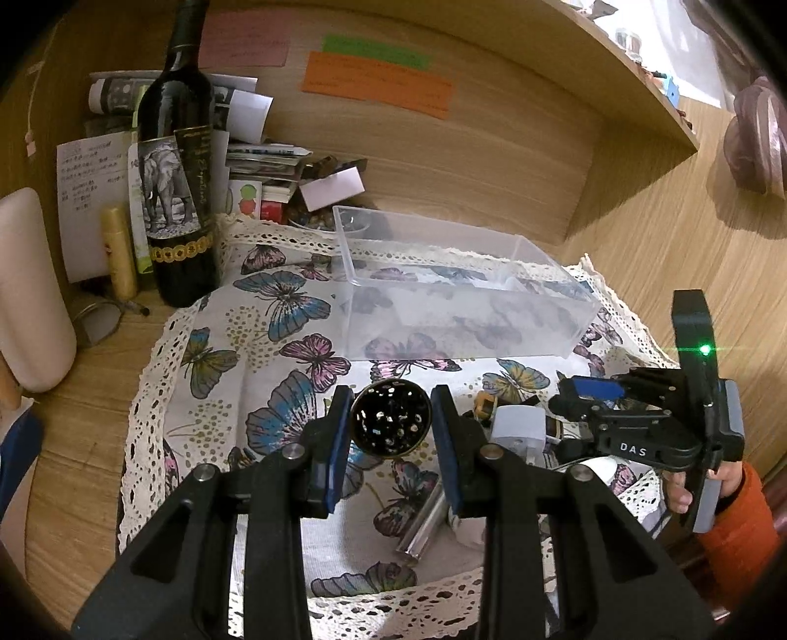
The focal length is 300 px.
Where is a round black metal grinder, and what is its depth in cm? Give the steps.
Position in the image: (391, 425)
Edge pixels: (389, 378), (392, 458)
Size in pixels = sqrt((392 - 389)**2 + (458 - 378)**2) = 80 px
Actual size ~ 3.1 cm
Distance = focal length * actual size / size in pixels = 300 * 3.1 / 80 = 11.6 cm
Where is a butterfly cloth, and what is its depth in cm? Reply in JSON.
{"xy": [256, 355], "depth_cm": 21.1}
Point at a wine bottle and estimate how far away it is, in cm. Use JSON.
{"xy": [177, 187], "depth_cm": 17.7}
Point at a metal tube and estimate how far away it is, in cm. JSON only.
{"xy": [423, 517], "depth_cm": 14.1}
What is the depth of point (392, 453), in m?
0.108
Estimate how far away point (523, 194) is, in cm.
46.7
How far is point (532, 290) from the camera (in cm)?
36.6
